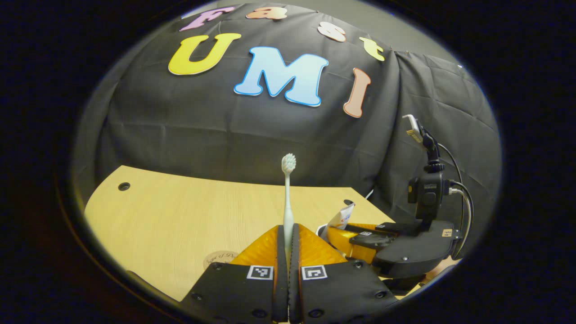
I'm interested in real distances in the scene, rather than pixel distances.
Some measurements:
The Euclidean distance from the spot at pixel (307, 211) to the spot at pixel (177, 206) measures 16.4 inches.
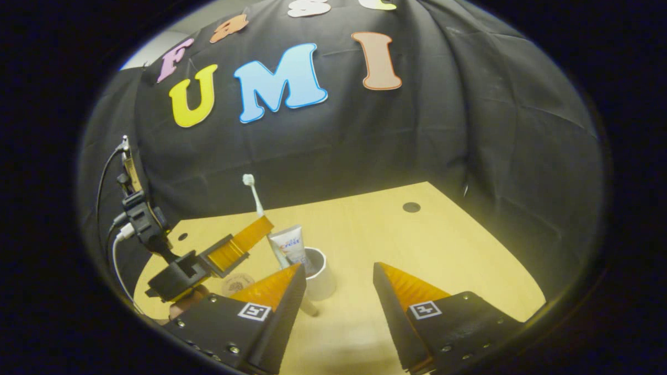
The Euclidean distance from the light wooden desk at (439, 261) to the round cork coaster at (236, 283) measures 16.3 inches.
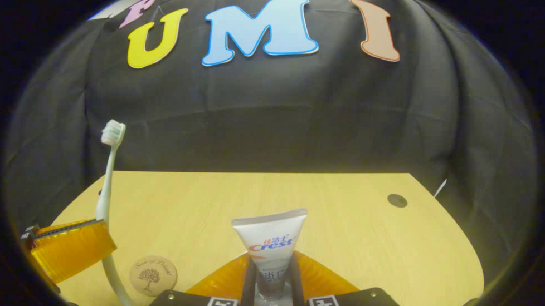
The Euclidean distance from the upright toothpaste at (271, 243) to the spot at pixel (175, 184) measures 14.7 inches.
